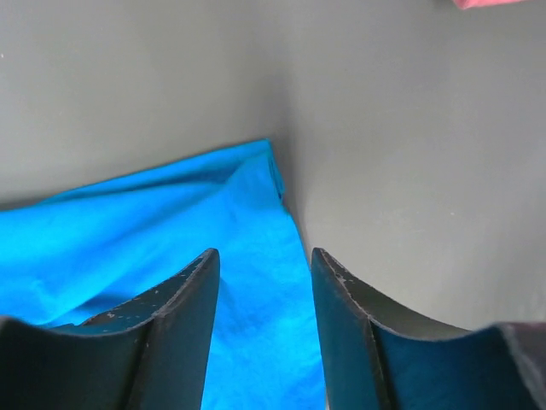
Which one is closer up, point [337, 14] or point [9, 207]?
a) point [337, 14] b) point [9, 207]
a)
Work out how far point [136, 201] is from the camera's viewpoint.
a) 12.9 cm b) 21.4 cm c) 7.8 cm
b)
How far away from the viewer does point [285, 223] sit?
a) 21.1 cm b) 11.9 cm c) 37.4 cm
a)
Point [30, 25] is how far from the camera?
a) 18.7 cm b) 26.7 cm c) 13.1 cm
a)
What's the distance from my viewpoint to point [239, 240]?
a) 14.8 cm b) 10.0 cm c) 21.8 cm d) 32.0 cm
c)
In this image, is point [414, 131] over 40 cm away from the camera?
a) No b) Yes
a)
